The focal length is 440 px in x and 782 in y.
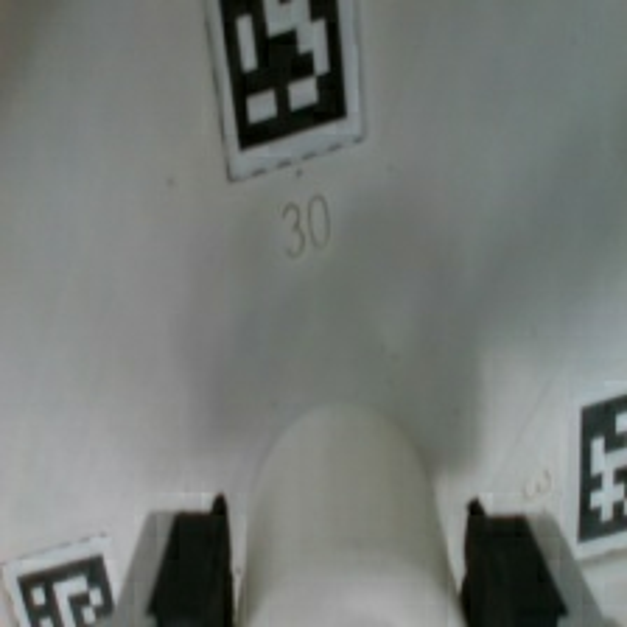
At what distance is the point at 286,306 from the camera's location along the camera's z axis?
0.268 ft

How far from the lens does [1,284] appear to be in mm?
79

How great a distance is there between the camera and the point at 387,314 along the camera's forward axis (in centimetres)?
8.2

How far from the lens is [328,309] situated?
0.082 metres
